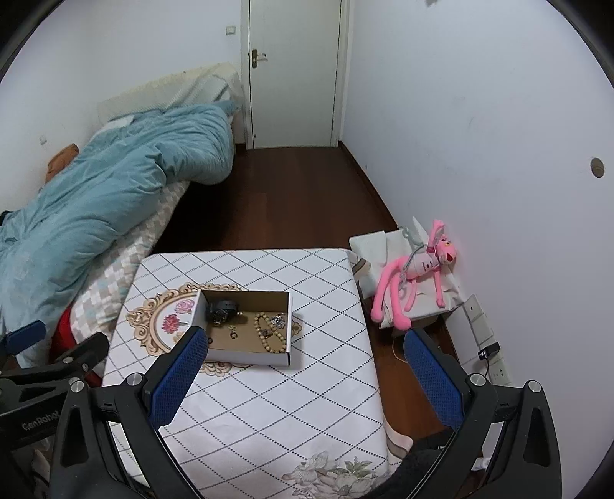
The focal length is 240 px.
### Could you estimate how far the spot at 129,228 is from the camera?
Approx. 57.4 centimeters.

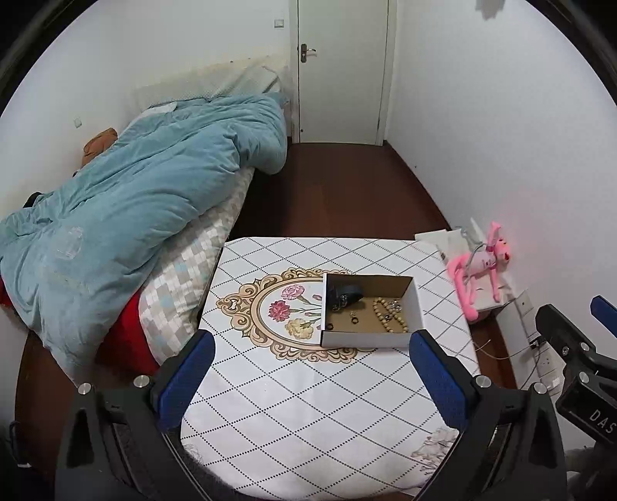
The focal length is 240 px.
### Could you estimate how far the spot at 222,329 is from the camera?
Approx. 43.1 centimeters.

